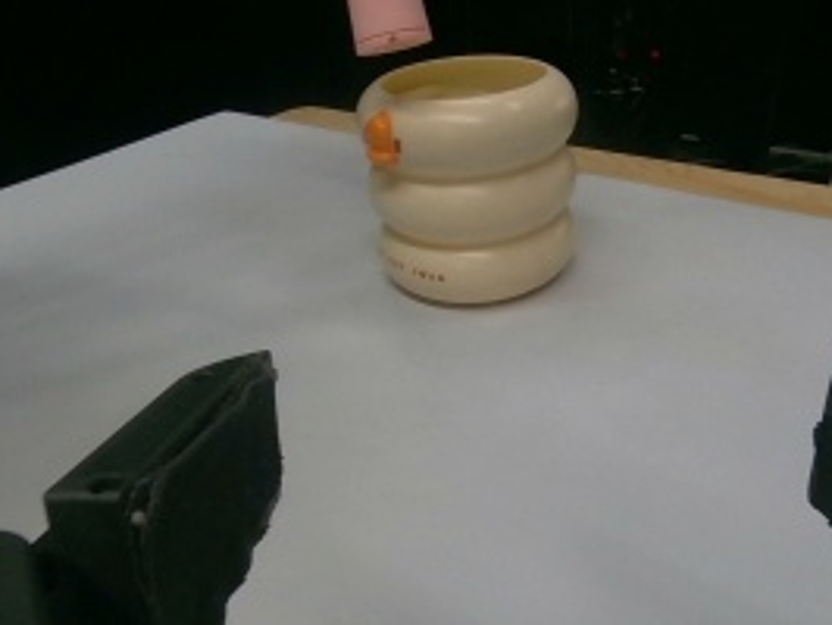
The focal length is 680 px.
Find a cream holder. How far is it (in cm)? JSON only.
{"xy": [467, 117], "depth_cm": 28.0}
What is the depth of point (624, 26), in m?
1.69
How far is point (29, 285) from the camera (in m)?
0.39
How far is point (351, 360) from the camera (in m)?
0.31
